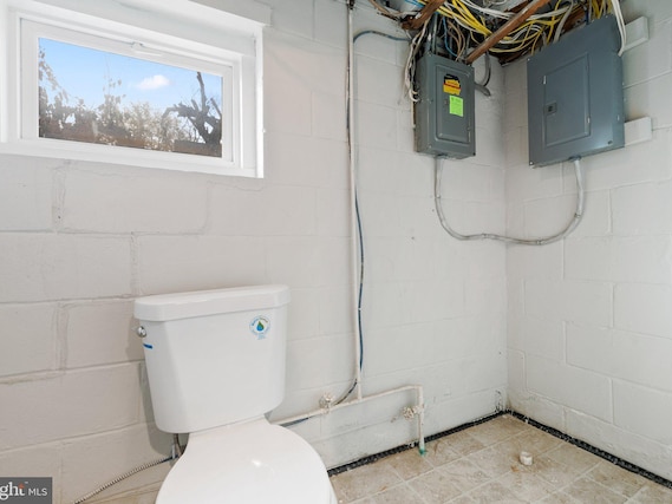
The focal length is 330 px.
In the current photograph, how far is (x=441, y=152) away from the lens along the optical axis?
1.56 m

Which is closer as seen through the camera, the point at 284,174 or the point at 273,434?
the point at 273,434

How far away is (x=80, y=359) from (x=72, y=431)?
0.21 meters

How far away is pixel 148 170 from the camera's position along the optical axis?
44.4 inches

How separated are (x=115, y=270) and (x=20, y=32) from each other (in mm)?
795

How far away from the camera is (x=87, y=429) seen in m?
1.06

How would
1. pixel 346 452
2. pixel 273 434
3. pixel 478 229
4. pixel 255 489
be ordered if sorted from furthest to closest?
1. pixel 478 229
2. pixel 346 452
3. pixel 273 434
4. pixel 255 489

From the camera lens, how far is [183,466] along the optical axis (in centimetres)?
81

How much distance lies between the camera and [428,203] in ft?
5.28

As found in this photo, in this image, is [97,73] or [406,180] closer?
[97,73]

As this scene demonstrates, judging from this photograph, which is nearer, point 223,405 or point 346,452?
point 223,405

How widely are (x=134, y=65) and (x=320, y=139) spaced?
2.32 ft

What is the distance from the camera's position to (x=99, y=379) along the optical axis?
1.07 m

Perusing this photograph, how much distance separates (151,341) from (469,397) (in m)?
1.51

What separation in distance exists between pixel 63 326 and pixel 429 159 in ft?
5.08

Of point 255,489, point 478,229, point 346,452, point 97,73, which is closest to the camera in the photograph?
point 255,489

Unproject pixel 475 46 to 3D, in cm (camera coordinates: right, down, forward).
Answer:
(70, -103, 165)

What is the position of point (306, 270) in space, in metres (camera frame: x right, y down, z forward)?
(-0.12, 0.08, 1.35)

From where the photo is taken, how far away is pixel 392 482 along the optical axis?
1.30 metres

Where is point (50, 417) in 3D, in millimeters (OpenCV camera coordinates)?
(-839, 487, 1019)

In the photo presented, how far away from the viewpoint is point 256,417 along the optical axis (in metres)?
1.05

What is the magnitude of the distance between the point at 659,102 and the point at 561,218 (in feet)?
1.83

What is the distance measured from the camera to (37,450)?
1.01 m
